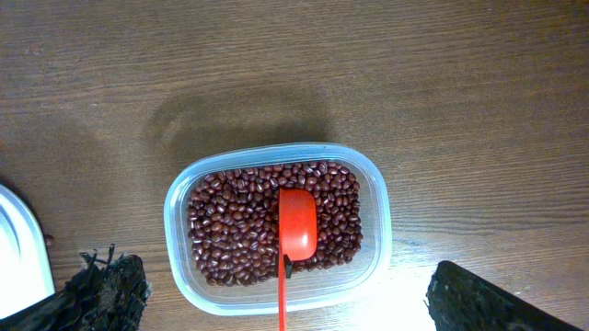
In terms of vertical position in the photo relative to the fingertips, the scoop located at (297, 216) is further up.
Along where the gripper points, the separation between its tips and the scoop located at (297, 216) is 112 millimetres.
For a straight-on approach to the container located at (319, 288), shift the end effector 21 millimetres right and 108 millimetres down.
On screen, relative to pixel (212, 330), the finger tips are higher.
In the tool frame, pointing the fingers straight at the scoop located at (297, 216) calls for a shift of 4 millimetres right and 54 millimetres down.
